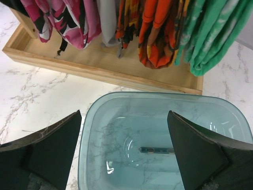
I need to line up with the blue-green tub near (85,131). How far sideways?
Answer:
Left: 8.4 cm
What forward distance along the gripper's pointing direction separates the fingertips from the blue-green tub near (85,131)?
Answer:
~7.5 cm
